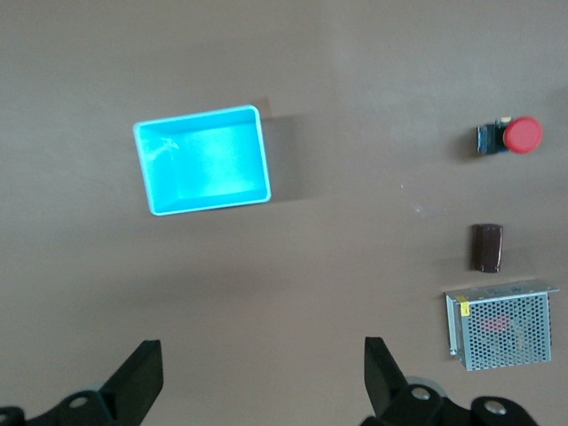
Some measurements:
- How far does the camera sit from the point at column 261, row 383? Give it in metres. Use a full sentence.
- The camera sees the point at column 261, row 383 at a depth of 0.516m.
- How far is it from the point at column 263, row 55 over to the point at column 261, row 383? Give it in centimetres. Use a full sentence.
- distance from the point at column 263, row 55 to the point at column 261, row 383 is roughly 46.4cm
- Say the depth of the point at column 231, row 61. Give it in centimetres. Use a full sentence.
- The z-distance from the camera to the point at column 231, row 61 is 44.0cm.
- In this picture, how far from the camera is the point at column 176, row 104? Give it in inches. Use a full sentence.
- The point at column 176, row 104 appears at a camera distance of 17.8in.
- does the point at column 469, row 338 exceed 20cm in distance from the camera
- yes
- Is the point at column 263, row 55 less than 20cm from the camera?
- no
